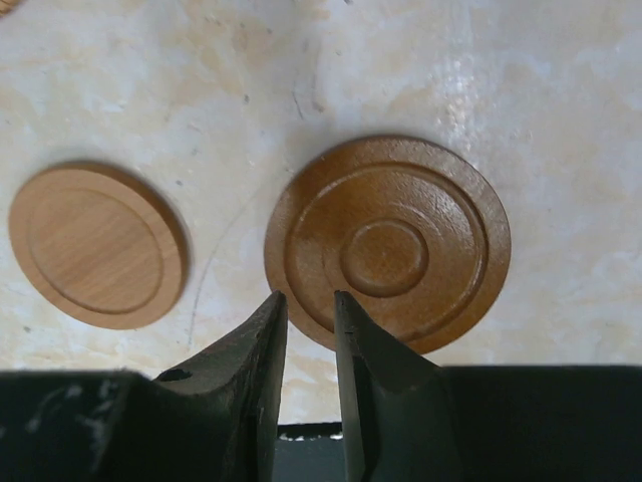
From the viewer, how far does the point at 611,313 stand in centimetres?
19.0

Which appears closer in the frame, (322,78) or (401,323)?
(322,78)

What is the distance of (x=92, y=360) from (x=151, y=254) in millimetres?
93

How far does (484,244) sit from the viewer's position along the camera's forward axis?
6.78 inches

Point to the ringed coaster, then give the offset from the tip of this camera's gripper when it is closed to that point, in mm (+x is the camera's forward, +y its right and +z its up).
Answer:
(388, 244), offset (30, 35, 20)

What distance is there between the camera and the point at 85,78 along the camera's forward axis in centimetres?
16.5

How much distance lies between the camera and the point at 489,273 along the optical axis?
17.7 cm

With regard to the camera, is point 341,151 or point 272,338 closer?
point 272,338

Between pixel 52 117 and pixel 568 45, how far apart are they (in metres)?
0.21

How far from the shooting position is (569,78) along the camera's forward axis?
0.15 metres

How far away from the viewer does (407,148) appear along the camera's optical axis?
0.16 m

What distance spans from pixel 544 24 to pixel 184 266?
0.18 meters

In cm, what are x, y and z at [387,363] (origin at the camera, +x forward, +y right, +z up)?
(8.1, 1.4, -2.4)

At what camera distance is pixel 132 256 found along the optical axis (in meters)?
0.19

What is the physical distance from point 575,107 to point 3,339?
32.1 centimetres

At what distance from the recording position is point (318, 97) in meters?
0.16

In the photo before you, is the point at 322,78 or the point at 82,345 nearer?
the point at 322,78

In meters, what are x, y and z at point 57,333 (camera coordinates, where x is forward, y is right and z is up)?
(0.226, -0.153, -0.052)
